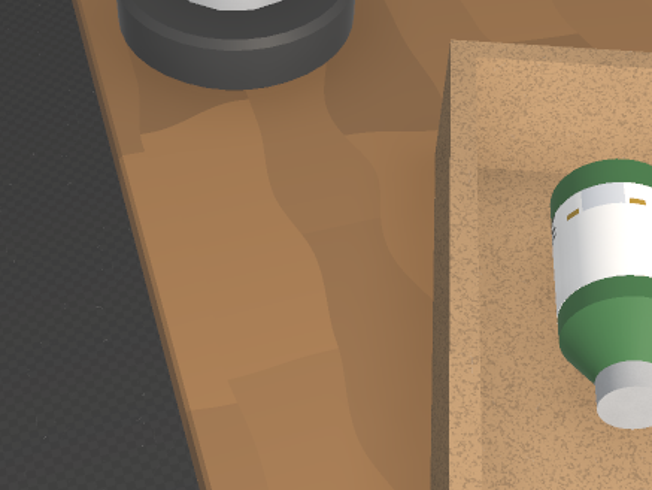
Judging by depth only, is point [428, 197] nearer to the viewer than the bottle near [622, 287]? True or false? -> False
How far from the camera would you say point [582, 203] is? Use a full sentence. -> Seen from the camera, point [582, 203] lies at a depth of 61.0 centimetres.
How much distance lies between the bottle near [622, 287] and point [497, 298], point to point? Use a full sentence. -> A string stretched from the bottle near [622, 287] to point [497, 298] would measure 8.0 centimetres.
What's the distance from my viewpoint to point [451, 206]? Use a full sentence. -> Looking through the camera, point [451, 206] is about 57.5 centimetres away.
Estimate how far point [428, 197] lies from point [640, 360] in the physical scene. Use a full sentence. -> The distance separating point [640, 360] and point [428, 197] is roughly 16.0 centimetres.
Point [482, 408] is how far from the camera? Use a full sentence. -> The camera is separated from point [482, 408] by 59.4 centimetres.
